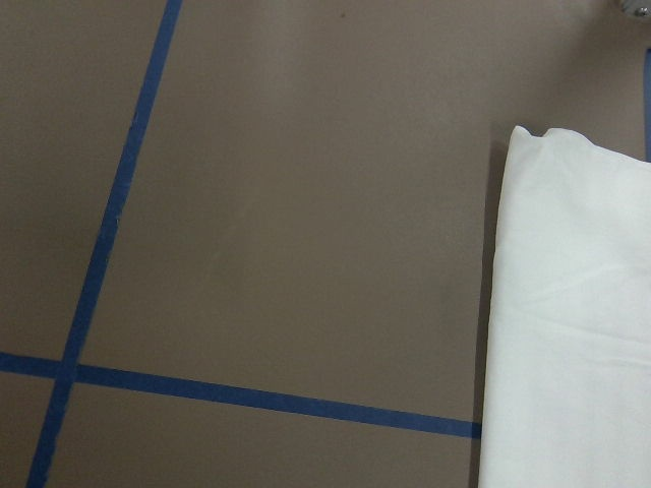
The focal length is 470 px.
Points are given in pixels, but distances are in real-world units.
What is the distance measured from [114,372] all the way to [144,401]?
2.4cm

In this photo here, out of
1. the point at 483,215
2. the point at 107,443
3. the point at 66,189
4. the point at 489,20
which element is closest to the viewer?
the point at 107,443

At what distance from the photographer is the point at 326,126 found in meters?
0.334

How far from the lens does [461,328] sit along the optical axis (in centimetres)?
32.0

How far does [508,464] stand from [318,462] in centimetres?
12.5

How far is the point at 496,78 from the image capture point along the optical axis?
37.8 cm

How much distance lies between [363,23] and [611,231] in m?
0.251

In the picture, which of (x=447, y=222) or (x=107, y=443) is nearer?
(x=107, y=443)

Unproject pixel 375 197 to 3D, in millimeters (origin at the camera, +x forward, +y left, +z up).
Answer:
(329, -35, 34)

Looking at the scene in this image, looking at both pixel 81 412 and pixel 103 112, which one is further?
pixel 103 112

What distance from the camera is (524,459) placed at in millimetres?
307

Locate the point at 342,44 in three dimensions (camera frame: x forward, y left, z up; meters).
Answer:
(0.353, -0.012, 0.151)

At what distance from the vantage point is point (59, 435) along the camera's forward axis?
0.255 m

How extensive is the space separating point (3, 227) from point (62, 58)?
0.116 metres

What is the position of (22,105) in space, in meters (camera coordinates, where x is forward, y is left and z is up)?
(0.291, 0.187, 0.088)

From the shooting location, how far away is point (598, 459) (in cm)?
31.9

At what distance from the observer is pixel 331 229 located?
0.317 metres

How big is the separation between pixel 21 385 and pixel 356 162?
24.3 cm

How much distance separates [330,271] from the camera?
30.9 centimetres

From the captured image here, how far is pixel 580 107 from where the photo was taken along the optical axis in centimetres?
39.1

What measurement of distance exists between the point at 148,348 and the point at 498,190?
0.266 m

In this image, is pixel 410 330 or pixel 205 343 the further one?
pixel 410 330

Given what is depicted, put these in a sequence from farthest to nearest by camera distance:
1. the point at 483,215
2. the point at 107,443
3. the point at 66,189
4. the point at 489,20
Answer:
the point at 489,20
the point at 483,215
the point at 66,189
the point at 107,443
